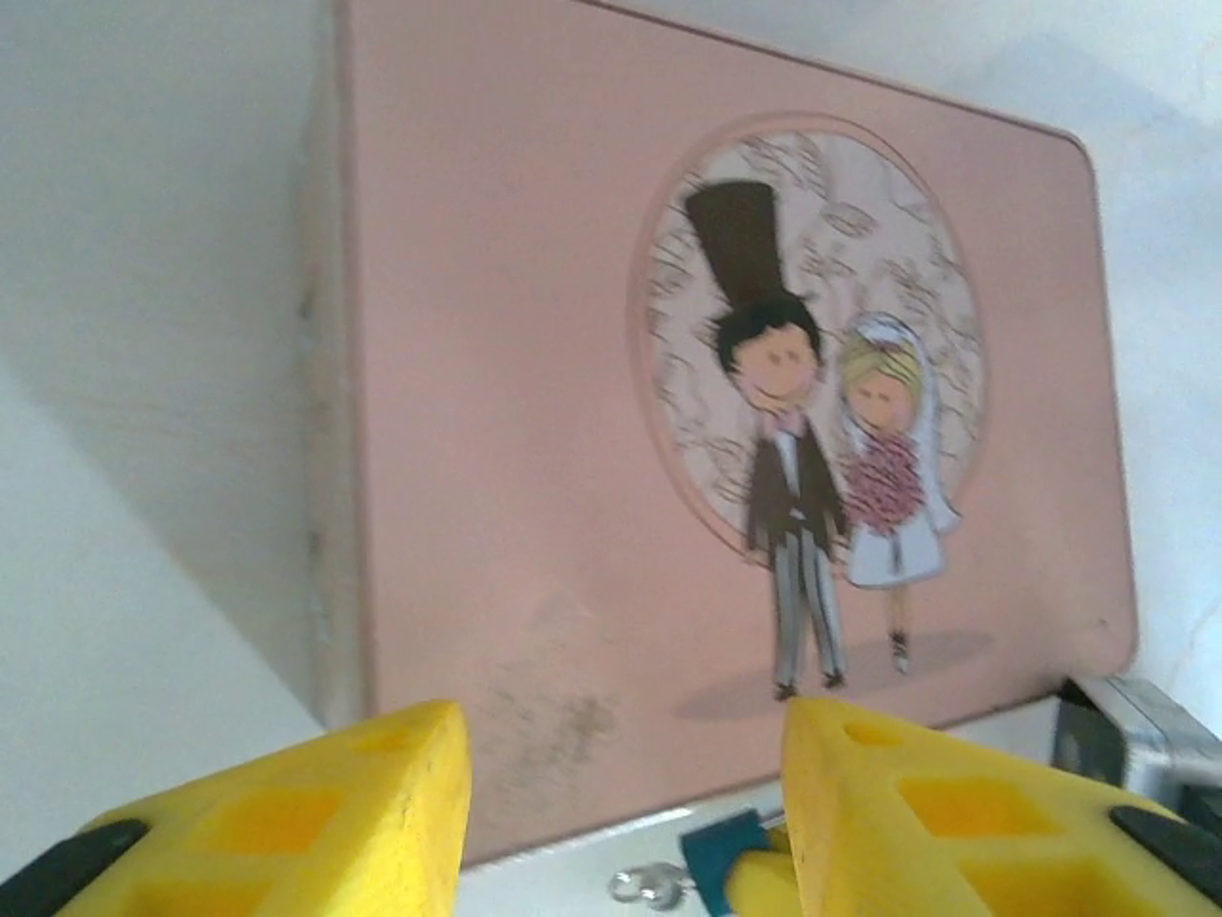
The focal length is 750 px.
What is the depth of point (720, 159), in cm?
17.5
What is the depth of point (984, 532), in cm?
21.3
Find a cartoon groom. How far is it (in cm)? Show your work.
Position in the image: (770, 342)
Opposite edges: (736, 182), (827, 685)
Apparent size = sqrt((827 - 736)^2 + (685 - 182)^2) = 511 px
Physical size: about 12.3 cm
Distance = focal length * physical size / apparent size = 750 * 12.3 / 511 = 18.1 cm
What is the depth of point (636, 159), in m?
0.164
